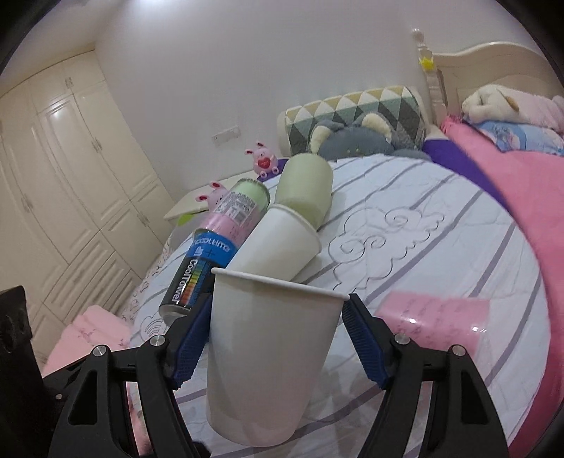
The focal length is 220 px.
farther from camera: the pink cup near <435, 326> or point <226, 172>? point <226, 172>
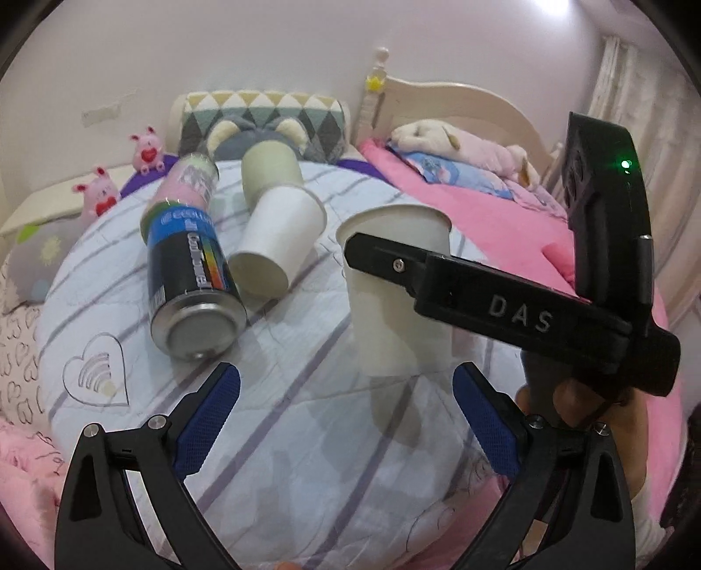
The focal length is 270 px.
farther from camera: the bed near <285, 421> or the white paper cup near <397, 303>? bed
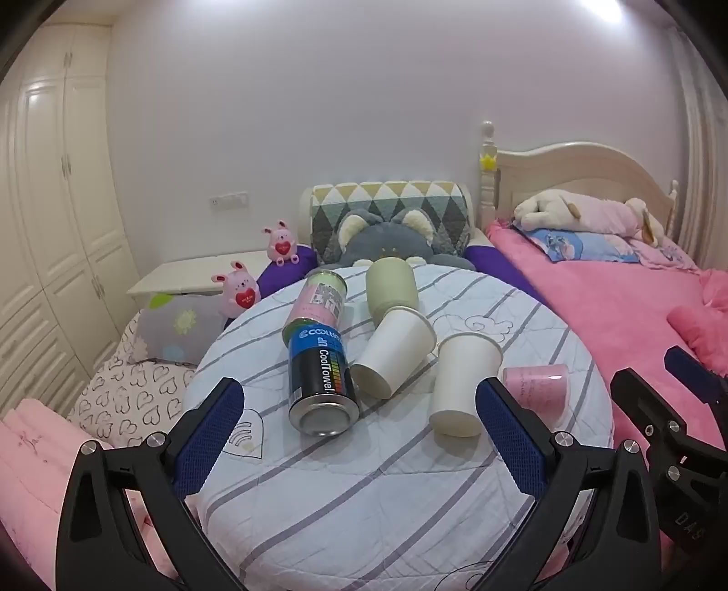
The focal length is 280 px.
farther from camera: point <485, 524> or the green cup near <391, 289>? green cup near <391, 289>
